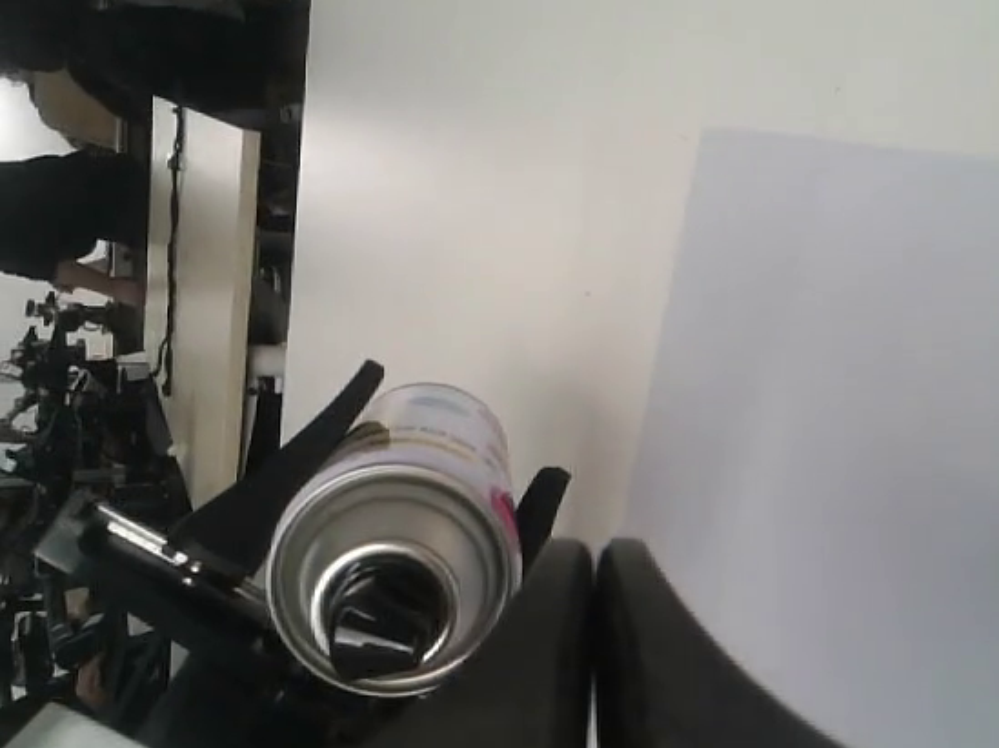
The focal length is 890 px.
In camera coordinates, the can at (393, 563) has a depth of 19.8 centimeters.
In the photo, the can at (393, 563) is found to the left of the gripper.
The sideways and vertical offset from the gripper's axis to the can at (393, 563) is 4.2 centimeters left and 2.9 centimeters down.
